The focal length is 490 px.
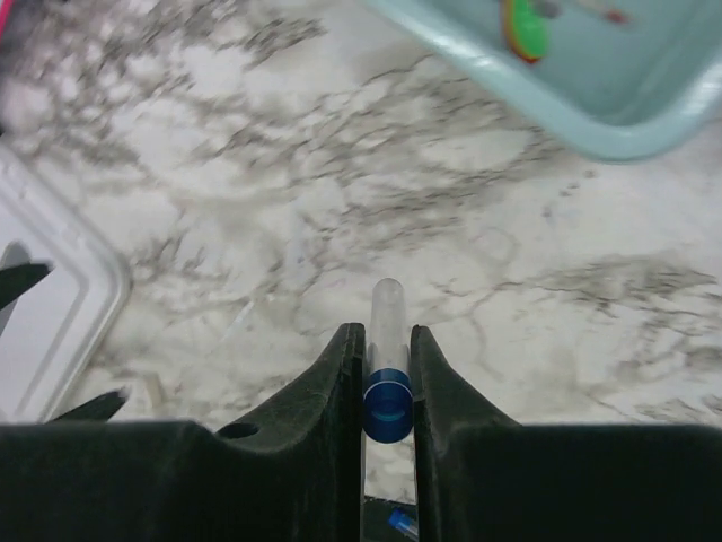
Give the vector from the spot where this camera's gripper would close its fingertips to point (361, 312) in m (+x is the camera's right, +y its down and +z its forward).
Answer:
(-0.008, 0.013, 0.241)

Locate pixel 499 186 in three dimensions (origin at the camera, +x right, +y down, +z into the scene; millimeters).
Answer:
(94, -57, 324)

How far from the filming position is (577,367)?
0.329 metres

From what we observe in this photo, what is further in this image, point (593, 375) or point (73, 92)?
point (73, 92)

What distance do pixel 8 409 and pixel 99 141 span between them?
13.02 inches

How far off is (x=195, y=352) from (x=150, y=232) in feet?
0.385

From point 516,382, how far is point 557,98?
23.5 centimetres

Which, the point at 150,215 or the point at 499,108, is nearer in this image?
the point at 499,108

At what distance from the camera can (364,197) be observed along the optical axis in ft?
1.201

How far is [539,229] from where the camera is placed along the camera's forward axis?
319mm

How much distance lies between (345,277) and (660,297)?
0.733 feet

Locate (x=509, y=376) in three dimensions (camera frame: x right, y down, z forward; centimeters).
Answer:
(11.0, 7.8, 35.1)

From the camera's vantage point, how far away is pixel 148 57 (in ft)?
1.365

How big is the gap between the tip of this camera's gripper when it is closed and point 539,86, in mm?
105

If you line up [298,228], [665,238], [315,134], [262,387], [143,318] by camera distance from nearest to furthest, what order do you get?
[665,238], [315,134], [298,228], [262,387], [143,318]

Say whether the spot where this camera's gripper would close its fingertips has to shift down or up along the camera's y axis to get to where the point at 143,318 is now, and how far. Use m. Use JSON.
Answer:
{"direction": "down", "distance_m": 0.026}

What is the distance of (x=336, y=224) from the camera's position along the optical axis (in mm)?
381

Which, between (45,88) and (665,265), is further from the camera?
(45,88)

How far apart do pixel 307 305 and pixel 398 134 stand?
15.6 cm

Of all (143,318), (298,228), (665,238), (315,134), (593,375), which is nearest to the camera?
(665,238)

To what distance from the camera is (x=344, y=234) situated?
38.0 centimetres

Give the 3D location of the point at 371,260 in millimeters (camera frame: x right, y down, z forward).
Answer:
(9, -8, 375)

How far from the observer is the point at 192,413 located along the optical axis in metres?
0.492

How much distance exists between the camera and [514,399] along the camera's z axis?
0.353m

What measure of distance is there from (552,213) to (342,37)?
0.190 metres

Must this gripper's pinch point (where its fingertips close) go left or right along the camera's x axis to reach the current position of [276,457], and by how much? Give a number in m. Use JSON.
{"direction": "left", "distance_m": 0.017}

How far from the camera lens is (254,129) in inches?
15.39
